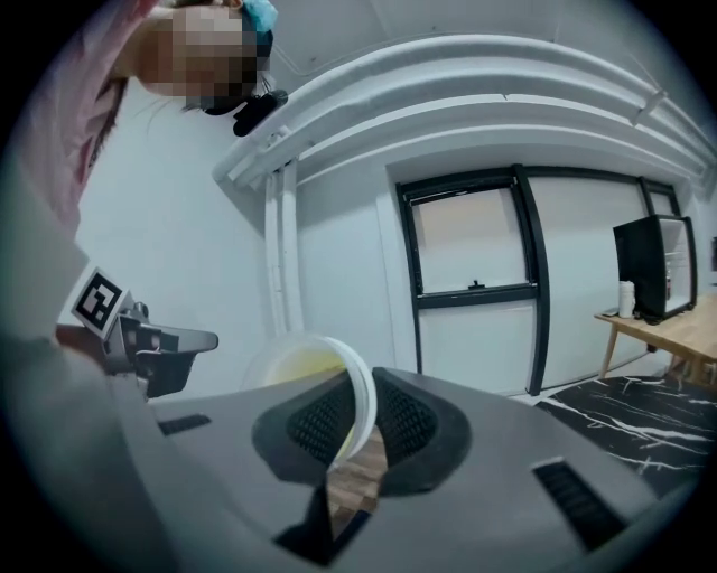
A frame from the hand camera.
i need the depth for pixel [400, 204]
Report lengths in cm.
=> 117.2 centimeters
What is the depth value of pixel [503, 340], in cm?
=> 96.4 centimeters
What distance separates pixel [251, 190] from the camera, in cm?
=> 121.3 centimeters
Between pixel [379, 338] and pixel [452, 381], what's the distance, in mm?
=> 722 millimeters
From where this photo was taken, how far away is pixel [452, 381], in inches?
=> 43.8 inches
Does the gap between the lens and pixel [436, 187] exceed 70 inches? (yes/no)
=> no
